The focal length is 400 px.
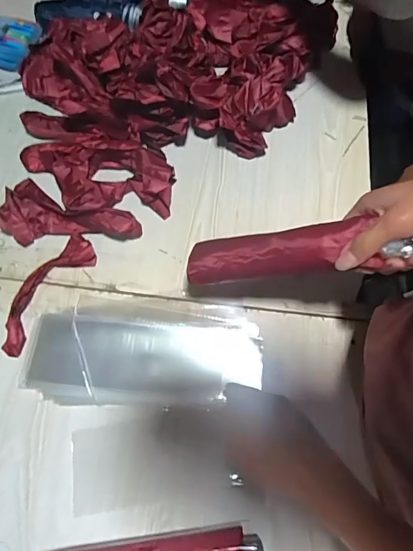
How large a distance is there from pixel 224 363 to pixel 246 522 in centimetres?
17.7

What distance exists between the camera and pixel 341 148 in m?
0.649

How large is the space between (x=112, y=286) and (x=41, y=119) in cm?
32.4

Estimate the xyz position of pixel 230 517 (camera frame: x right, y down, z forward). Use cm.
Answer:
(2.7, 27.3, 46.5)

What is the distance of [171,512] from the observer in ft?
1.544

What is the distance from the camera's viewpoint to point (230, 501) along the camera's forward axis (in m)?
0.473

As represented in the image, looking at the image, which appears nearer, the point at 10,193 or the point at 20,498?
the point at 20,498

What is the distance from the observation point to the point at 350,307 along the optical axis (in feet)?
1.798

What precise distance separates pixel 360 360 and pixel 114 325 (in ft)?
1.071

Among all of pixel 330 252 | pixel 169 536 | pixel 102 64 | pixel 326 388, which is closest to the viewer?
pixel 330 252

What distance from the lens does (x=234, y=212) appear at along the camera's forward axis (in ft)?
2.038

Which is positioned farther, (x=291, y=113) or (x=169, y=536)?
(x=291, y=113)

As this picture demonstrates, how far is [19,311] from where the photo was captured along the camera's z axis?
0.545 metres

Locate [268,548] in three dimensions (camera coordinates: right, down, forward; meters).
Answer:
(0.068, 0.297, 0.449)

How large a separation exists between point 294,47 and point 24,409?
27.12 inches

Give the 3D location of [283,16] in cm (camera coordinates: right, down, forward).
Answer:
(13.1, -44.1, 65.7)

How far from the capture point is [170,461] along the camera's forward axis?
49.4cm

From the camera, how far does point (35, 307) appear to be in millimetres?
556

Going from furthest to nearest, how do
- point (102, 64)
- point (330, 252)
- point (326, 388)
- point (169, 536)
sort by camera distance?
point (102, 64)
point (326, 388)
point (169, 536)
point (330, 252)

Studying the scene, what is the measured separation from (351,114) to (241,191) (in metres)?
0.243

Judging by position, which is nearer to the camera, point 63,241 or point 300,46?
point 63,241

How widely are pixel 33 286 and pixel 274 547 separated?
0.438 meters

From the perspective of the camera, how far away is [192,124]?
669mm
